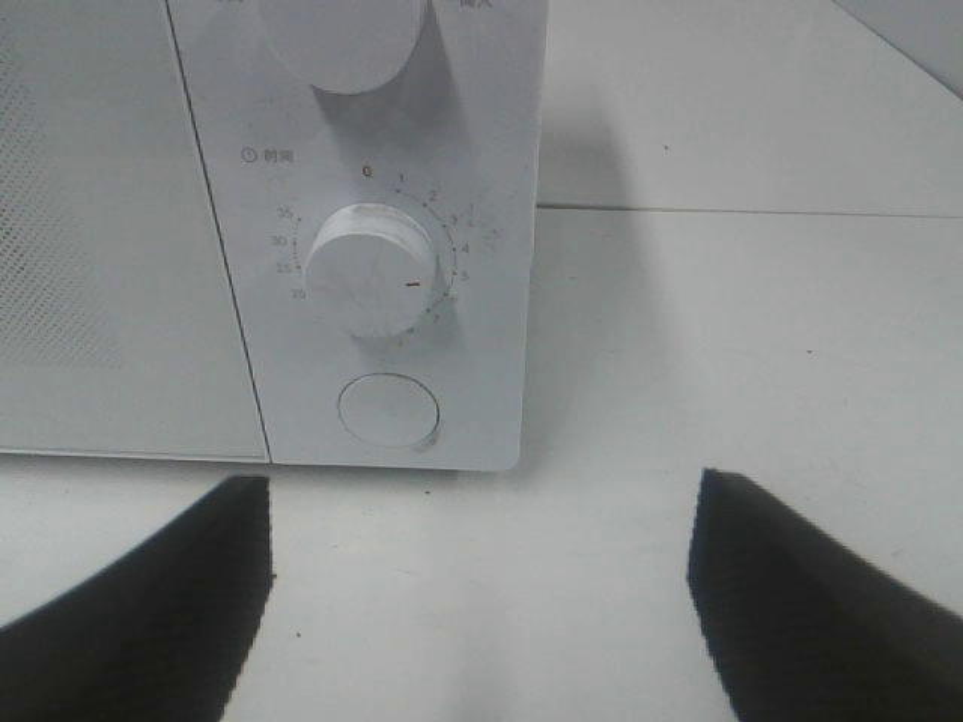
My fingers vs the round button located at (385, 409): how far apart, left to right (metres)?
It's 0.031 metres left.
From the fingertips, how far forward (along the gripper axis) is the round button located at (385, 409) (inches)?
5.3 inches in the pointing direction.
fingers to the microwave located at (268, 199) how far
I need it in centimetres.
Something like 13.4 centimetres.
